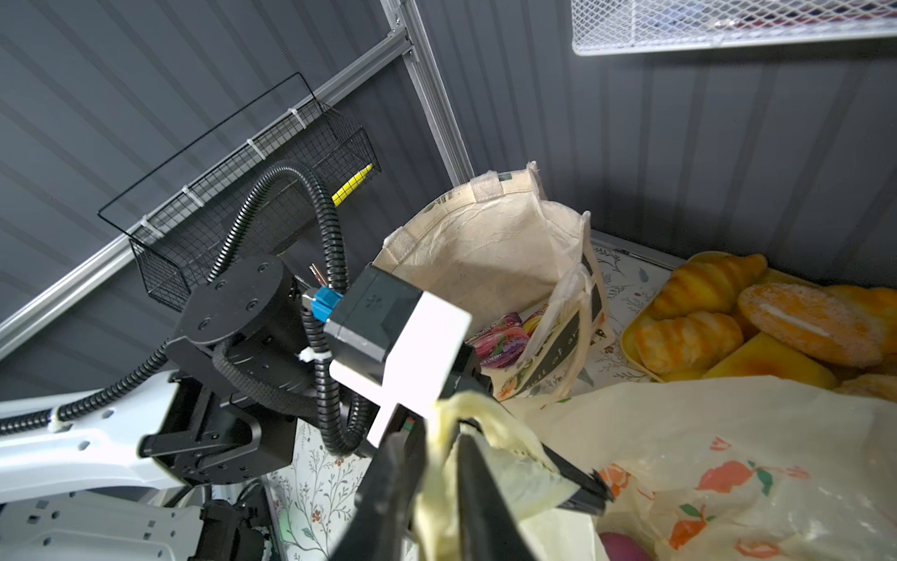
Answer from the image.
To reach the cream plastic bag near 493,248, the hand has to go right.
Only counting the approach direction, the cream plastic bag near 493,248 is forward of the fingertip plane by 40.2 cm.
